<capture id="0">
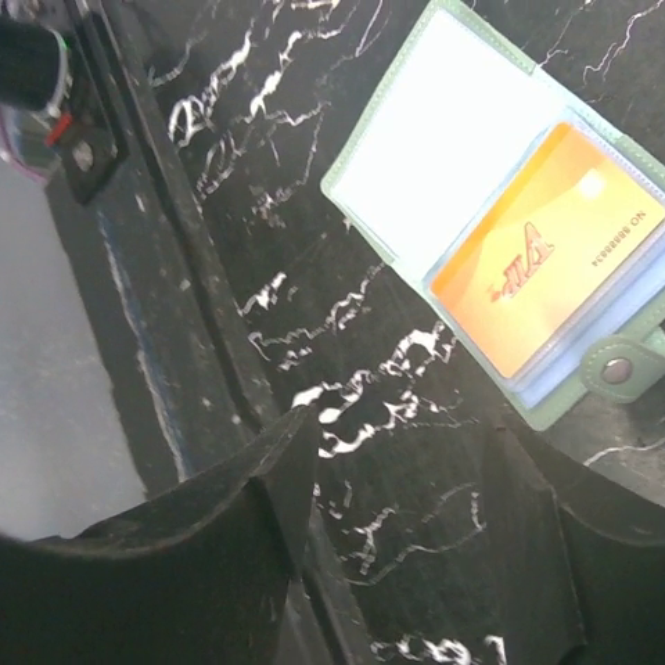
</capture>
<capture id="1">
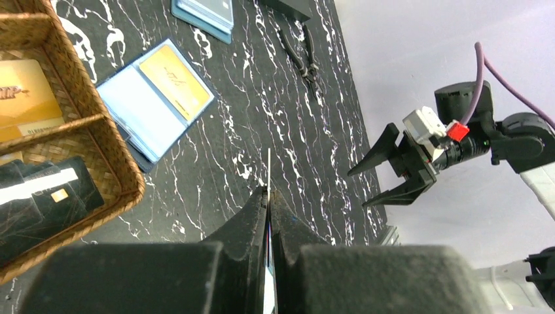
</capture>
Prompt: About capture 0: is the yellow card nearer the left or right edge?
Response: right

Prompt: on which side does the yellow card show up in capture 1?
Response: left

